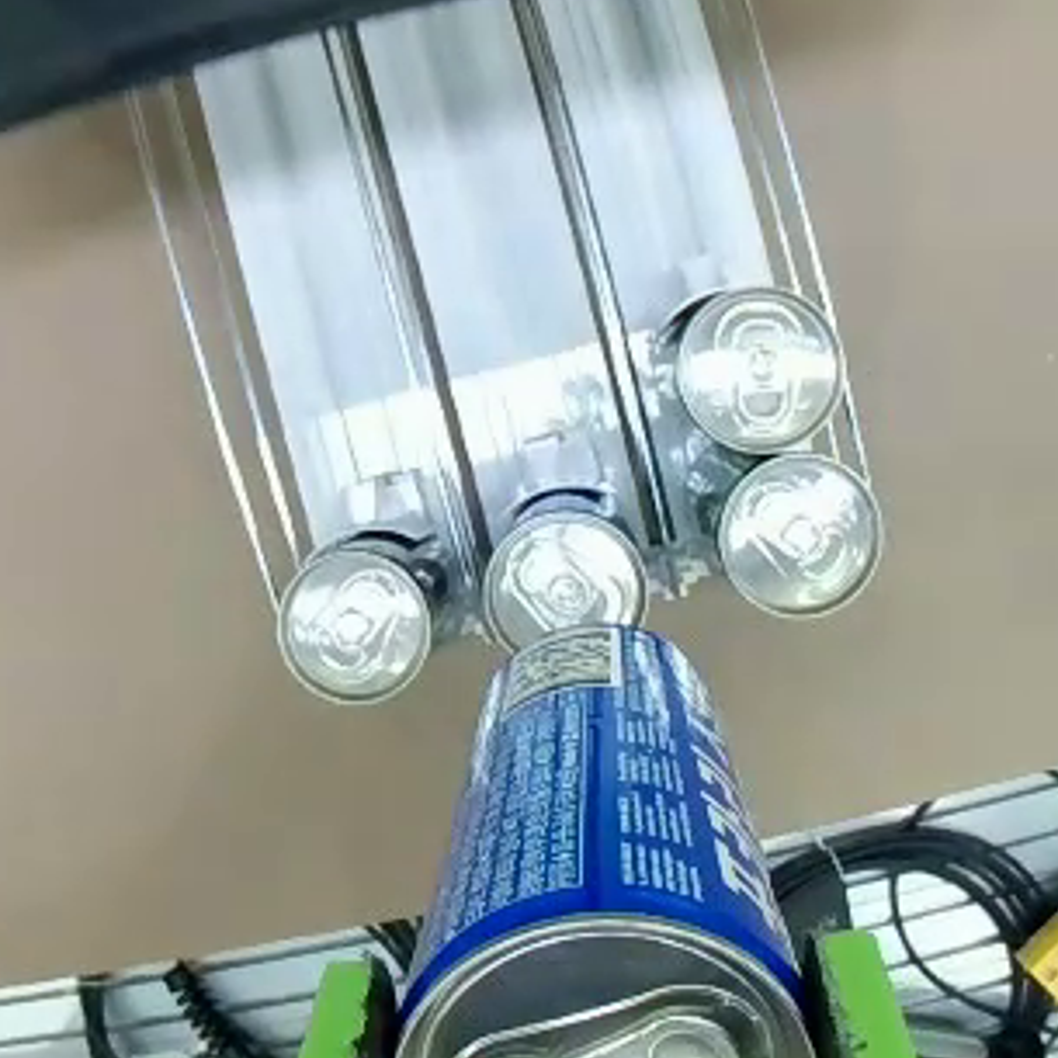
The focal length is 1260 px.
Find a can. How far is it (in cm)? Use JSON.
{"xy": [591, 907], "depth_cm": 13.2}
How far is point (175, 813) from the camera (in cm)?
56.8
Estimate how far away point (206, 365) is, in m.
0.518
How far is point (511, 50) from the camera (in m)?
0.476
